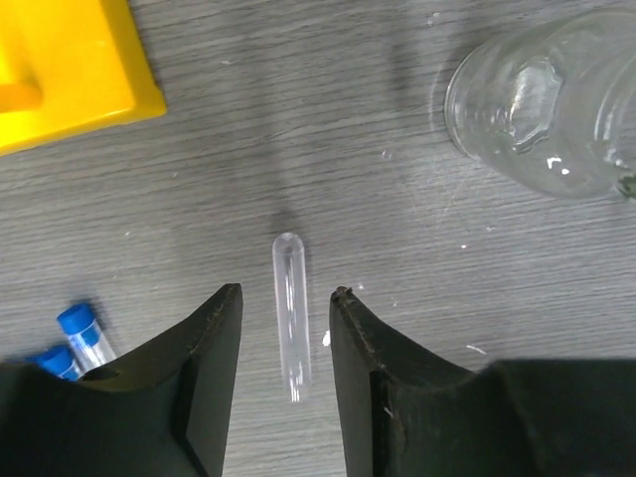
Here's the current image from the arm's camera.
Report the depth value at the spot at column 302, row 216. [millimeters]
approx. 171 mm
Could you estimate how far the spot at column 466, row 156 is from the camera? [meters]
approx. 0.165 m
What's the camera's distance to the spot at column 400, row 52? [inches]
approx. 6.0 in
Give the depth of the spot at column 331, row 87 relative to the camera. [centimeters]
approx. 15.6 cm
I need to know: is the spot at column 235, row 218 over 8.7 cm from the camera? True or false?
true
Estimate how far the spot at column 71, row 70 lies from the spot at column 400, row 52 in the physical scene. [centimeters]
approx. 11.1 cm
